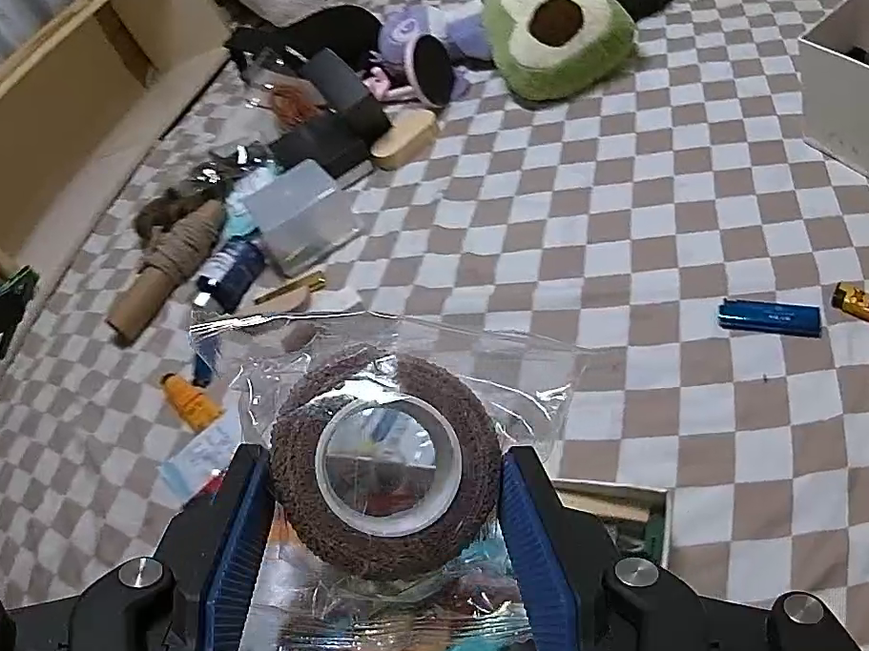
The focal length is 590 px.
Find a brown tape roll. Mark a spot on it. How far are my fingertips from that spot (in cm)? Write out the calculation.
Where the fingertips would meet: at (393, 472), depth ≈ 12.9 cm
Brown tape roll: at (369, 556), depth ≈ 11.1 cm
Ahead = object depth − fingertip depth = 11.1 − 12.9 = -1.8 cm
Right of the fingertips ≈ -0.5 cm
Down from the fingertips ≈ 1.3 cm
Distance = √(ahead² + right² + down²) = √((-1.8)² + (-0.5)² + 1.3²) = 2.3 cm
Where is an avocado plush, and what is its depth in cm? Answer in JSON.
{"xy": [560, 35], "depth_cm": 58.0}
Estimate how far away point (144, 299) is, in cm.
64.0
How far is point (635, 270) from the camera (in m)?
0.45
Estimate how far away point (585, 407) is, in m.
0.39
